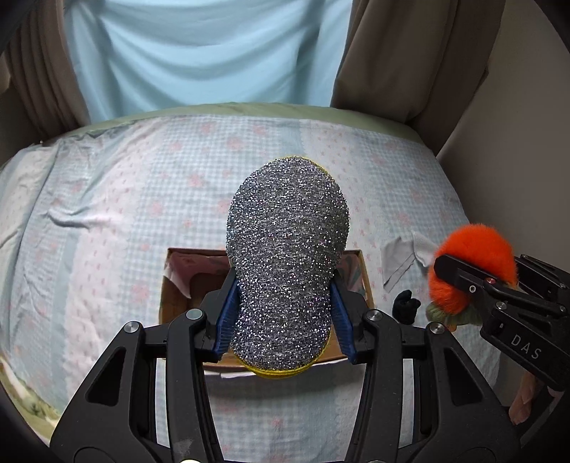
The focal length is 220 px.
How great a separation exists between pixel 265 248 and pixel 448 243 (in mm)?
121

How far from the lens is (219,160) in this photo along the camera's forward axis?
0.527 metres

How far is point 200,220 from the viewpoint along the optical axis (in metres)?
0.436

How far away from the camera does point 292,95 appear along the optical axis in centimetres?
88.8

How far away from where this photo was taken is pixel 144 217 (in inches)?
16.57

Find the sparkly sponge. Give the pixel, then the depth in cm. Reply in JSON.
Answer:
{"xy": [289, 256], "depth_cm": 9.6}

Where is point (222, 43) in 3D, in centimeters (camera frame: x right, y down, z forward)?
(-24.7, -68.7, 62.9)

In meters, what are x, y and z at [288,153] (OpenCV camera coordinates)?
(0.008, -0.174, 0.564)

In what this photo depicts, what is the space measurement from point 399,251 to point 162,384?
558mm

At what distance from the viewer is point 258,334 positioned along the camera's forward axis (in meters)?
0.089

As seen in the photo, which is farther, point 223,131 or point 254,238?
point 223,131

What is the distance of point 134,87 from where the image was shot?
693 millimetres

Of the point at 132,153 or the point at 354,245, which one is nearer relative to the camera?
the point at 354,245

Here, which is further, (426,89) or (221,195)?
(426,89)

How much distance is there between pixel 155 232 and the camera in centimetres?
40.7

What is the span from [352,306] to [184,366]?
2.67 inches

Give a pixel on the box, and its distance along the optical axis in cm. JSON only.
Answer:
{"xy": [175, 303], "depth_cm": 29.2}

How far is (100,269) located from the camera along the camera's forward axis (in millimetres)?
341

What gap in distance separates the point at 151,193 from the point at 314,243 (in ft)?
1.618
